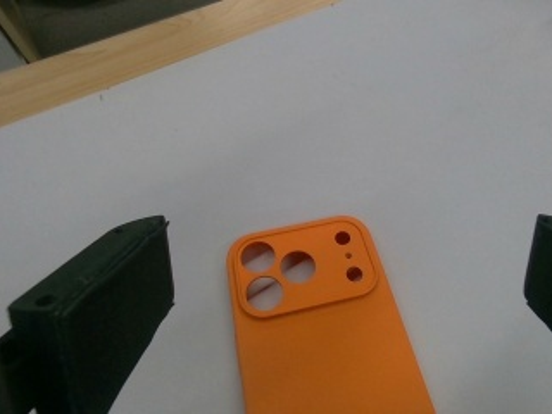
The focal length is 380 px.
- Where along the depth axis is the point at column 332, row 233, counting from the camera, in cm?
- around 19.2 centimeters
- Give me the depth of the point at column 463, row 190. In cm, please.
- around 21.5 centimeters
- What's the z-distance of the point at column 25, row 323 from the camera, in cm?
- around 5.8 centimeters
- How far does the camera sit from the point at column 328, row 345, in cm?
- around 16.4 centimeters
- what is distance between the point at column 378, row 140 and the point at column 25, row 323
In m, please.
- around 0.219 meters
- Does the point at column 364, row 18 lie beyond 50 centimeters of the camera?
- no
